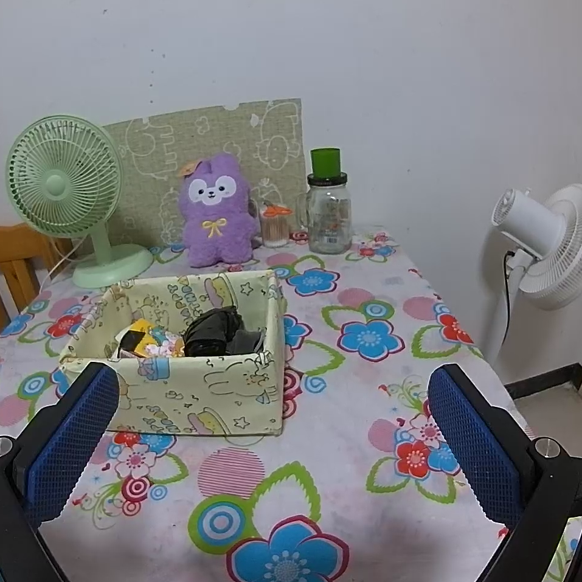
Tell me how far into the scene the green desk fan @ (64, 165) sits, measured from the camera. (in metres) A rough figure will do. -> 0.52 metres
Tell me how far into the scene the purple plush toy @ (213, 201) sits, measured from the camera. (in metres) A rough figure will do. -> 0.67 metres
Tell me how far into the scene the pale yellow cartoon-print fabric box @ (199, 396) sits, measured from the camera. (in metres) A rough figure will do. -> 0.29 metres
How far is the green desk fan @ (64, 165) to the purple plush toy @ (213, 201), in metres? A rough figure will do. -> 0.27 metres
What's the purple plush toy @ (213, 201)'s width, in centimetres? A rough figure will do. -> 13 centimetres
